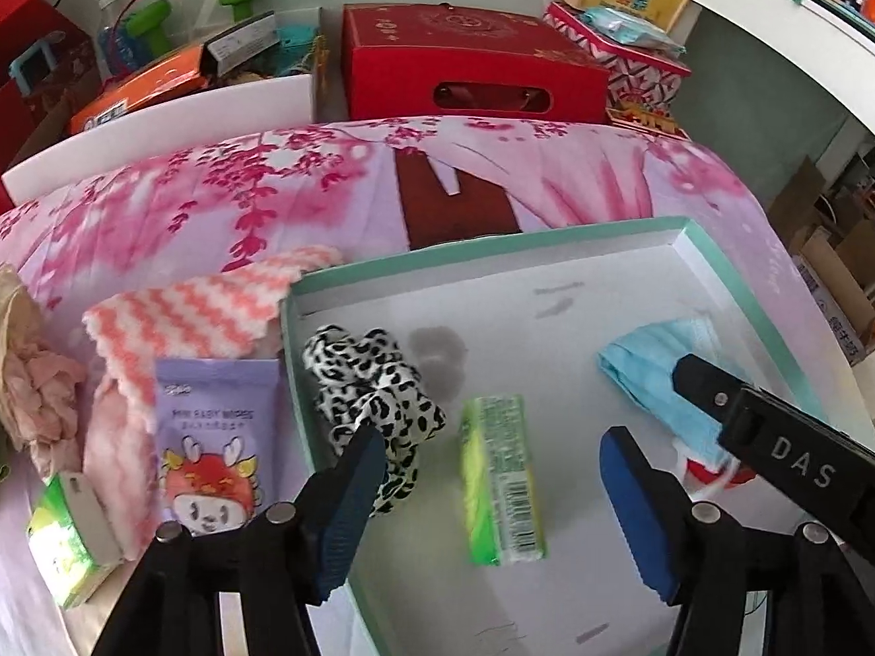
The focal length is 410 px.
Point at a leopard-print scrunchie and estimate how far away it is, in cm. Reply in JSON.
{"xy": [353, 368], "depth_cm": 15.5}
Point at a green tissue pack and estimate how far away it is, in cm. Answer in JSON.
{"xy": [504, 529], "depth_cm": 12.7}
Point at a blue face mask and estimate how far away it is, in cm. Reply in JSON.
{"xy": [640, 359], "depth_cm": 20.4}
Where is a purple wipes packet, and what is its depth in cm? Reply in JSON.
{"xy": [214, 440], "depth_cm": 14.2}
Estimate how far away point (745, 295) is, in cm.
26.1
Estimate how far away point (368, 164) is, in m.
0.29
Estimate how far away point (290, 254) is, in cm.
21.2
